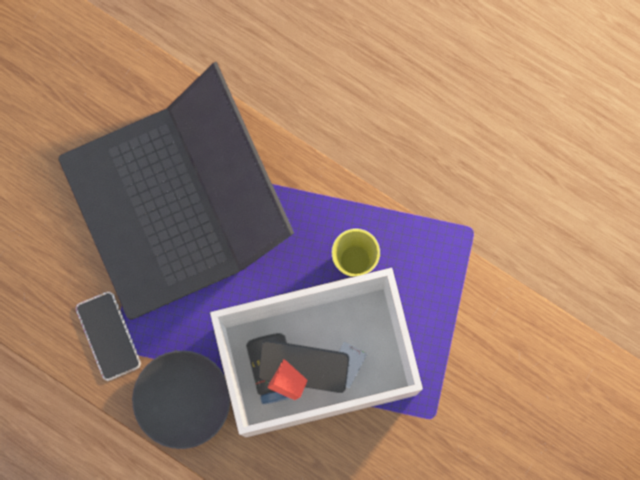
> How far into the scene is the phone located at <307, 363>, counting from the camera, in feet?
9.6 ft.
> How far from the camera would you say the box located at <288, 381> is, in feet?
9.6 ft.
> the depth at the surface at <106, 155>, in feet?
10.0 ft.
